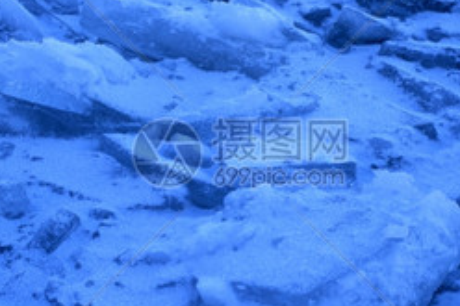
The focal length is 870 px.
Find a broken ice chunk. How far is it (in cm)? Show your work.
Location: (190, 32)
Opposite edges: (82, 15), (293, 39)
Size in the image = √((293 - 82)² + (39 - 15)²) = 212 px
True size ≈ 70.0 cm
Distance from the camera = focal length × true size / size in the image = 870 × 70.0 / 212 = 287.3 cm
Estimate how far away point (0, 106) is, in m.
2.413
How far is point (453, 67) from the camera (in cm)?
289.7
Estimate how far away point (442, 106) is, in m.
2.670
